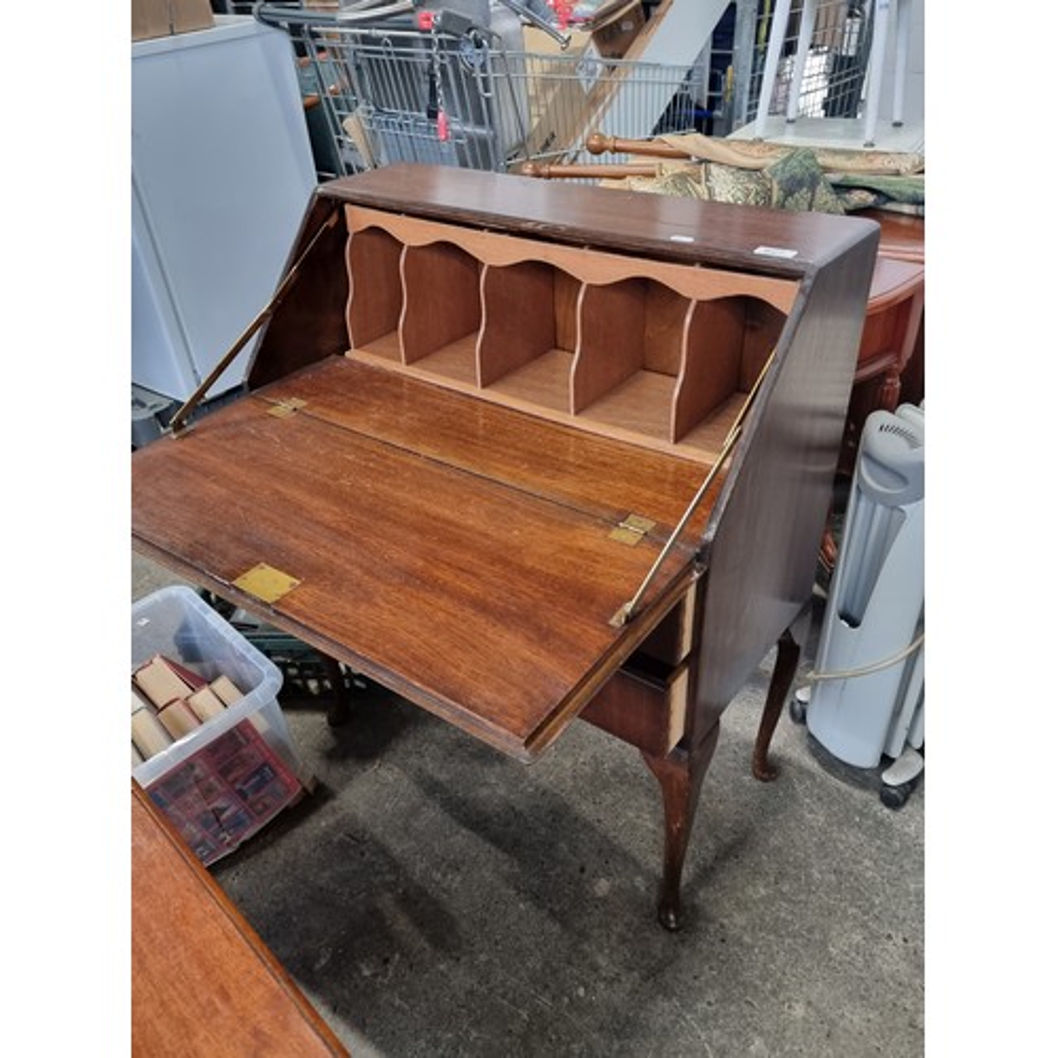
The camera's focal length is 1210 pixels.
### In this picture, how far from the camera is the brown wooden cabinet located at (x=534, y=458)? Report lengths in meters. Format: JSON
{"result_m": 1.557}

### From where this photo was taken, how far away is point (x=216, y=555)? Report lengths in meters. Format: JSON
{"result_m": 1.421}

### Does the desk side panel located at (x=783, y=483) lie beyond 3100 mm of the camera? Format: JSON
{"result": false}

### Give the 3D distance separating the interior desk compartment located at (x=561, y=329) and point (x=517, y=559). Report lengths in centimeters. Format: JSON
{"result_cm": 54.7}

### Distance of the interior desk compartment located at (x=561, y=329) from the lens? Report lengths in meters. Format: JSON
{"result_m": 1.804}

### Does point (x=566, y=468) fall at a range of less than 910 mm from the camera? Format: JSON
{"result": false}

